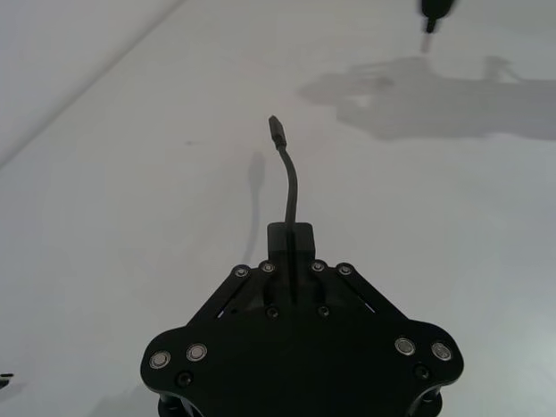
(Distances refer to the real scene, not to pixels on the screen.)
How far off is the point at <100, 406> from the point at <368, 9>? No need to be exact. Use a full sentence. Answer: The vector from the point at <368, 9> to the point at <100, 406> has a length of 19 in.
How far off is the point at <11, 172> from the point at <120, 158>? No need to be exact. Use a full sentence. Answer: The vector from the point at <120, 158> to the point at <11, 172> has a length of 5 in.
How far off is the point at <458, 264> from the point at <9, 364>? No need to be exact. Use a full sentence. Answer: The vector from the point at <9, 364> to the point at <458, 264> has a length of 14 in.
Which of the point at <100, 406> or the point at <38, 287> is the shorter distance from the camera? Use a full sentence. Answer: In the depth comparison of the point at <100, 406> and the point at <38, 287>, the closer one is the point at <100, 406>.
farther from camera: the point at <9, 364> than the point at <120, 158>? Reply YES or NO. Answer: NO
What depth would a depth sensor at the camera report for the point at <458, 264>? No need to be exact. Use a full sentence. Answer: The point at <458, 264> appears at a camera distance of 10 in.
